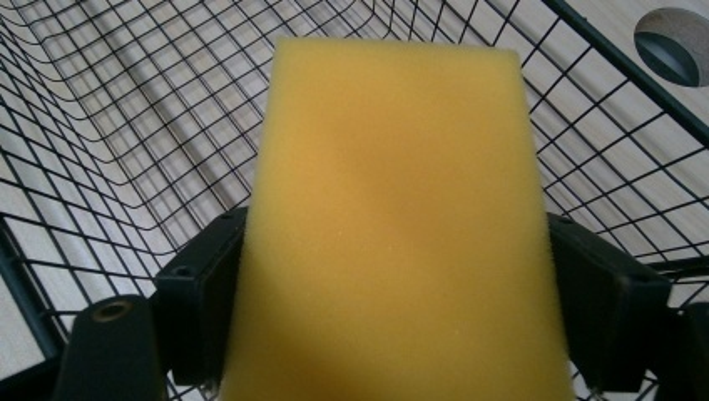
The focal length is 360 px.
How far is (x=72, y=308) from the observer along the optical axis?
150 mm

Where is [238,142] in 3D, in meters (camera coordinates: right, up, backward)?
(-0.055, 0.027, -0.173)

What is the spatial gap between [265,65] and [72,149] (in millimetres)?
98

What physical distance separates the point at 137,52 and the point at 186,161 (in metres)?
0.068

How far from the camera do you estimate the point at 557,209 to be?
0.554 ft

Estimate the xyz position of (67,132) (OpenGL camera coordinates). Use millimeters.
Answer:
(-136, 32, -171)

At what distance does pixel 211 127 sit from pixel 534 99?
161 mm

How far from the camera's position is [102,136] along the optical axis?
17.1 cm

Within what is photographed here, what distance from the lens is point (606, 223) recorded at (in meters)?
0.168

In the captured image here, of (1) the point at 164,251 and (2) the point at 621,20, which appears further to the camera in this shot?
(2) the point at 621,20

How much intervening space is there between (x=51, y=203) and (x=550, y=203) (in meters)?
0.228

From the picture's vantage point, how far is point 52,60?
181mm

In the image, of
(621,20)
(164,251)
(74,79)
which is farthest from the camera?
(621,20)

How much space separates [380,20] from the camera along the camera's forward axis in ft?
0.641

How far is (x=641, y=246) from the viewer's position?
16.5 centimetres

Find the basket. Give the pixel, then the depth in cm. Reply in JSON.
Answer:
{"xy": [126, 117], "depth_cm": 17.5}

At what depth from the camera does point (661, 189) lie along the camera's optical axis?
0.173m

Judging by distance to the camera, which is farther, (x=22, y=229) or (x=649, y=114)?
(x=649, y=114)
